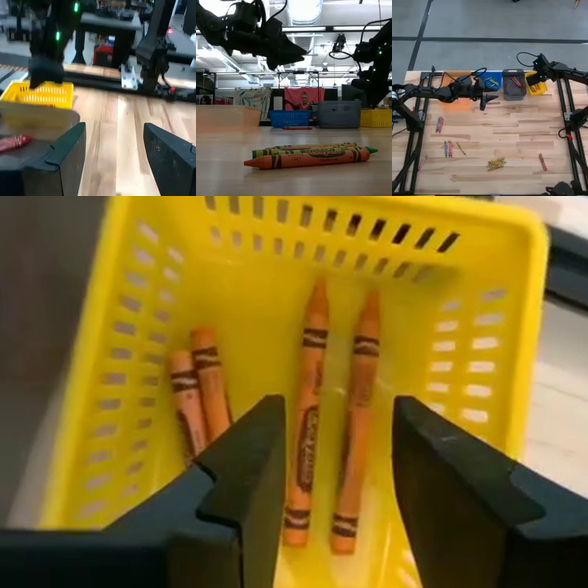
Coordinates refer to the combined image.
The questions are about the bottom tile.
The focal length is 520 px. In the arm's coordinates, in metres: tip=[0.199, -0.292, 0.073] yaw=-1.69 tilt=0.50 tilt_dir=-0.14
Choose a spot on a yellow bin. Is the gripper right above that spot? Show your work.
Yellow bin: pixel (493, 294)
Where the gripper would land: (329, 417)
Offset right in the image ~ 0.047 m
Offset up in the image ~ 0.036 m
Image right, in the arm's axes = (cos(yaw), sin(yaw)) = (cos(-1.69), sin(-1.69)) = (-0.119, -0.993)
Image up, in the arm's axes = (-sin(yaw), cos(yaw)) = (0.993, -0.119)
Move = offset right * image right + offset up * image up = 0.047 * (-0.119, -0.993) + 0.036 * (0.993, -0.119) = (0.030, -0.051) m
Goal = tip + move = (0.199, -0.292) + (0.030, -0.051) = (0.229, -0.343) m
Length of the move = sqrt(0.030**2 + (-0.051)**2) = 0.059 m
Lined up (within 0.02 m)? 0.059 >= 0.02, so no
